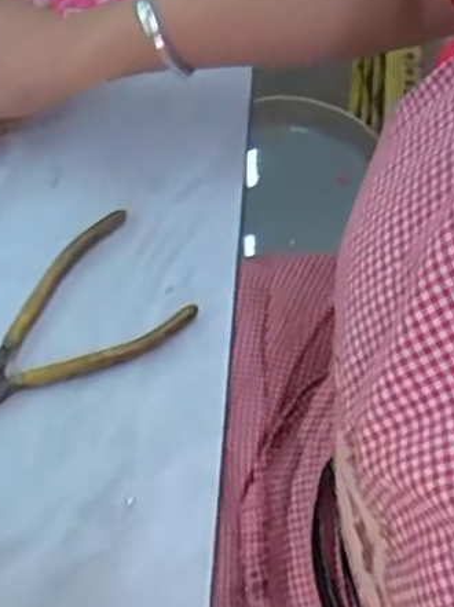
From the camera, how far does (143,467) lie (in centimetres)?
45.0

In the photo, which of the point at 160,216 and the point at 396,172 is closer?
the point at 396,172

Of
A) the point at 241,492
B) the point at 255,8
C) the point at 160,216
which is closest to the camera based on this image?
the point at 255,8

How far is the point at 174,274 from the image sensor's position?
486 mm

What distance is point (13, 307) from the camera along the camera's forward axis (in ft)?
1.545

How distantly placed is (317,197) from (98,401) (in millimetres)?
538

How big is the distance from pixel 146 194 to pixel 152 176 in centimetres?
1.4

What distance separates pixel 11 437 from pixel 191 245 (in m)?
0.151

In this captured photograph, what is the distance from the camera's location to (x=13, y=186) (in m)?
0.499

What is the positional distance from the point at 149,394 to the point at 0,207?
5.98 inches

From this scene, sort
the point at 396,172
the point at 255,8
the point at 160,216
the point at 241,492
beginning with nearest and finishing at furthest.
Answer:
1. the point at 396,172
2. the point at 255,8
3. the point at 160,216
4. the point at 241,492

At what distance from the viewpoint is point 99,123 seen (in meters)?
0.515

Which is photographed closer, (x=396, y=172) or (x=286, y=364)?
(x=396, y=172)

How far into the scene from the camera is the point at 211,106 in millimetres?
532

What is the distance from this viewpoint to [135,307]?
0.477 metres

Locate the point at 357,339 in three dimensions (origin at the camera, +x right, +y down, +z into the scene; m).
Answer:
(0.046, 0.012, 0.290)

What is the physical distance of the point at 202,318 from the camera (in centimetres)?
47.9

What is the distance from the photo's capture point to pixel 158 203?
0.501m

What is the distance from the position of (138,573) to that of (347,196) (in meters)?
0.590

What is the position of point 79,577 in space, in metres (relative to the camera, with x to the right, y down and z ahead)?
(-0.075, 0.136, 0.431)

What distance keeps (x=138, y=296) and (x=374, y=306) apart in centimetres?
22.7

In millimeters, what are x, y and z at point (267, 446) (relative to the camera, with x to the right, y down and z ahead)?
(26, 91, 545)
